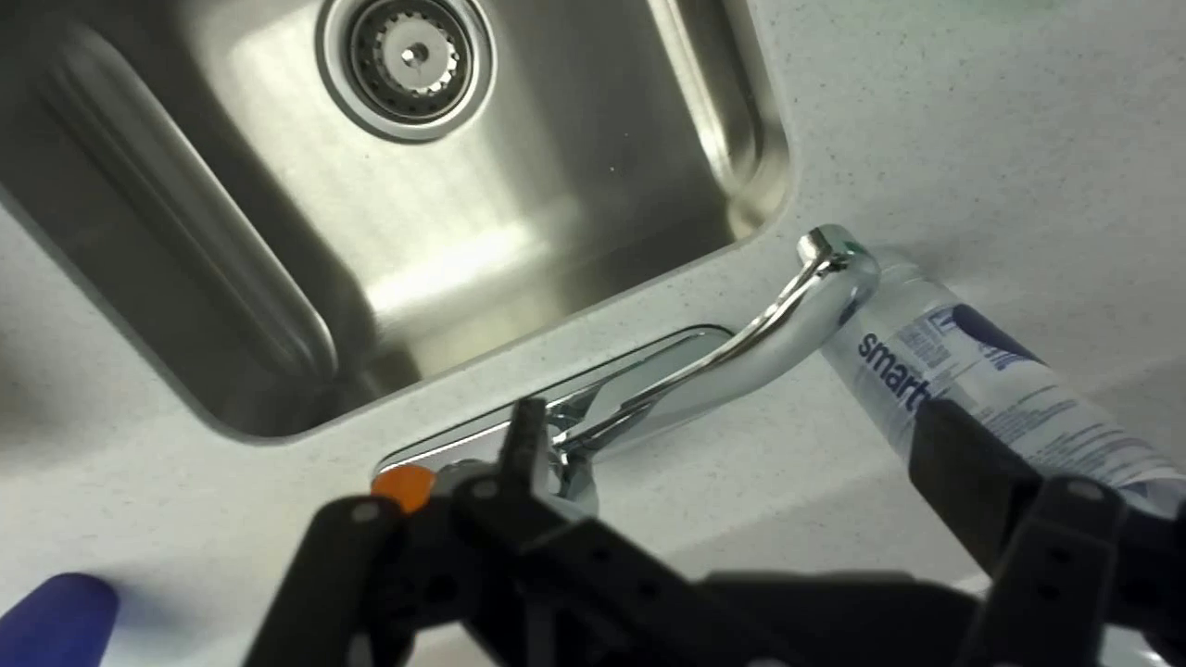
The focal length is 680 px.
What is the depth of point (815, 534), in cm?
50.8
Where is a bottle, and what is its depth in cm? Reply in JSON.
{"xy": [915, 350], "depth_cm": 33.0}
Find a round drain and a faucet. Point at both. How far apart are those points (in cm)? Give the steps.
Round drain: pixel (405, 49), depth: about 48.5 cm
Faucet: pixel (767, 348), depth: about 26.2 cm
Gap across the image: about 29.1 cm
Depth gap = 48.5 - 26.2 = 22.3 cm
Total distance = sqrt(gap across the image^2 + depth gap^2) = sqrt(29.1^2 + 22.3^2) = 36.7 cm
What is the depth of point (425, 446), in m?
0.43
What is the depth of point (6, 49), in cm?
38.6
